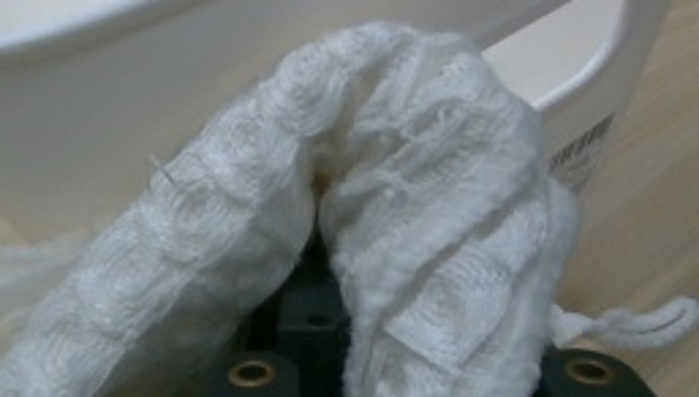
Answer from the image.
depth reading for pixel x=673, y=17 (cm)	29
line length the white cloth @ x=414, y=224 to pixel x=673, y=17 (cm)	27
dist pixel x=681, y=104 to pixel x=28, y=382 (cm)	26
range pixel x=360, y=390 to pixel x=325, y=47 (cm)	5
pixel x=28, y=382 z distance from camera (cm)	8
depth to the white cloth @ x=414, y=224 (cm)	8
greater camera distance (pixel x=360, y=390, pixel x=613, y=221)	pixel x=613, y=221
